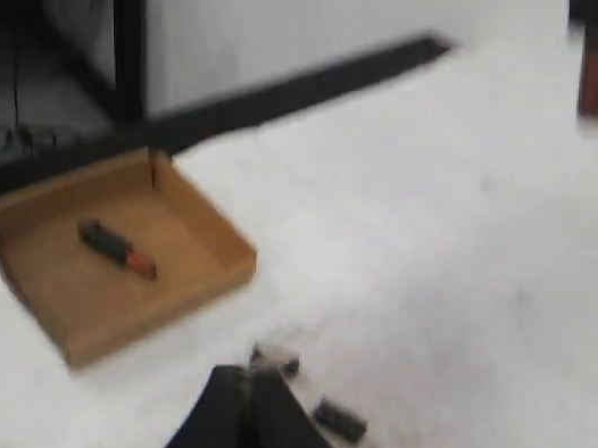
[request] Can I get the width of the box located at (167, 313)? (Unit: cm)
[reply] The width of the box located at (167, 313) is 16.2 centimetres.
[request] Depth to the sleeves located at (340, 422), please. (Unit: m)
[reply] The distance from the camera to the sleeves located at (340, 422) is 0.369 metres.
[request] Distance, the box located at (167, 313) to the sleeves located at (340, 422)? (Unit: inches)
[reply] Going straight from the box located at (167, 313) to the sleeves located at (340, 422) covers 5.4 inches.
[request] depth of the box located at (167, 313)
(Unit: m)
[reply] Seen from the camera, the box located at (167, 313) lies at a depth of 0.394 metres.
